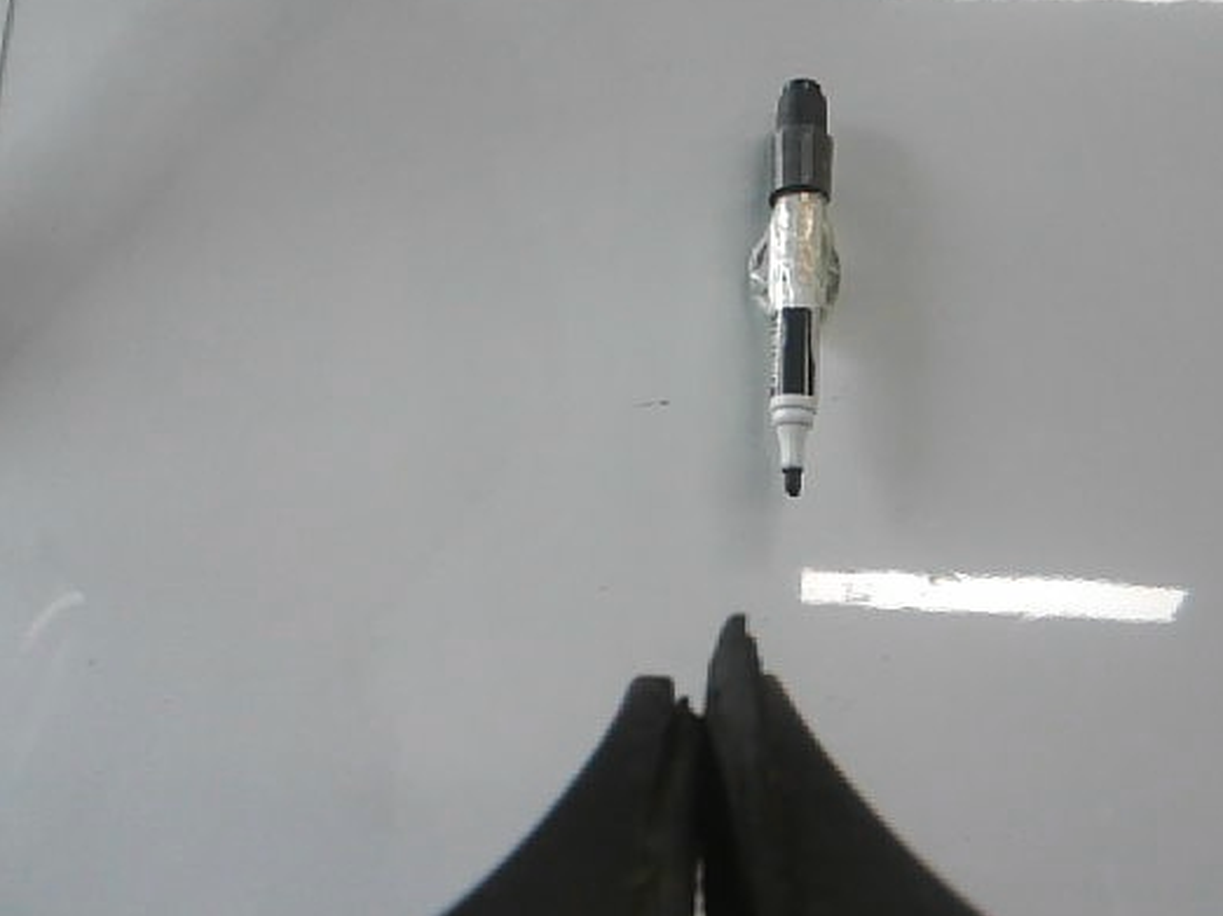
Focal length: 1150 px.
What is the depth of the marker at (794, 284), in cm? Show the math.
True size ≈ 13.5 cm
Opposite edges: (794, 80), (794, 495)
Apparent size = 495 − 80 = 415 px
Distance = focal length × true size / apparent size = 1150 × 13.5 / 415 = 37.4 cm
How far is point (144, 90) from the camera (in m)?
0.392
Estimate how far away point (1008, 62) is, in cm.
39.4
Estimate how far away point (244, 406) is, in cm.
37.5
